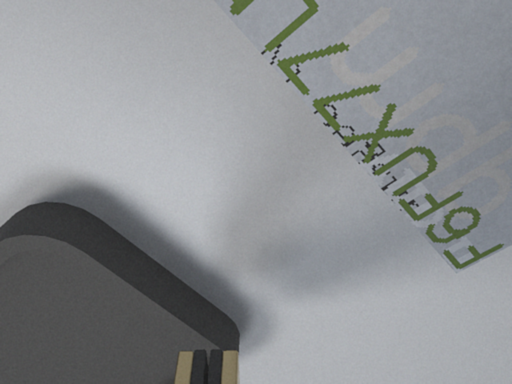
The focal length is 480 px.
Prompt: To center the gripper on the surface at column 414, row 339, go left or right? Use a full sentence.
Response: To reach the surface at column 414, row 339, the hand has to go right.

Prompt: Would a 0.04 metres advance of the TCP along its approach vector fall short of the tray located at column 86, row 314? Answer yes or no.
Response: no

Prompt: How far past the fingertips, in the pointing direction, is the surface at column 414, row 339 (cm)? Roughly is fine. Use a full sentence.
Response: The forward offset of the surface at column 414, row 339 from the gripper's fingertips along the tool axis is 2 centimetres.

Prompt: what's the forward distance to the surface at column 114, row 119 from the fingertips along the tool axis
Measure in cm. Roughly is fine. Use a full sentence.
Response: Only counting the approach direction, the surface at column 114, row 119 is forward of the fingertip plane by 2 centimetres.

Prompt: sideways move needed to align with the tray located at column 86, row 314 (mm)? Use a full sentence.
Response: Relative to the jaws, the side-to-side position of the tray located at column 86, row 314 is 31 millimetres left.

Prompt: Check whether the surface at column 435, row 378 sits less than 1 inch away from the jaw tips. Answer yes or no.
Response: no

